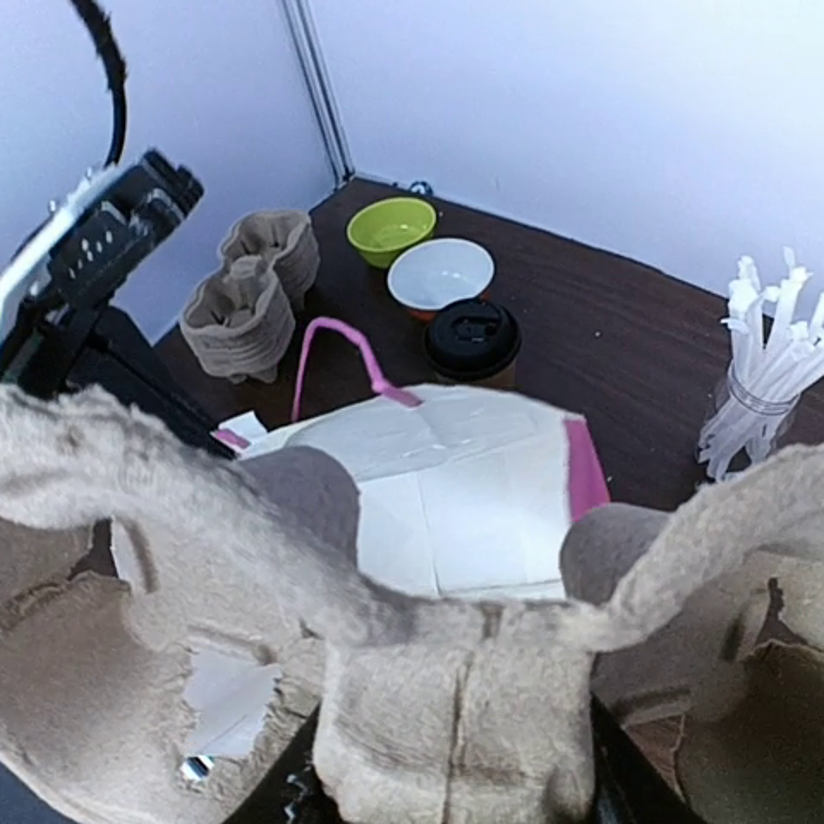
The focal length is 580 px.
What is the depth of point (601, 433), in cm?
54.5
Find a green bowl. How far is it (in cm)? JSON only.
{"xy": [393, 224], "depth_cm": 74.6}
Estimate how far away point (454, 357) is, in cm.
49.2
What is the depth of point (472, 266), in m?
0.646
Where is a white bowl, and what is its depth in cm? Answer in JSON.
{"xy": [438, 273], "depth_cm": 66.6}
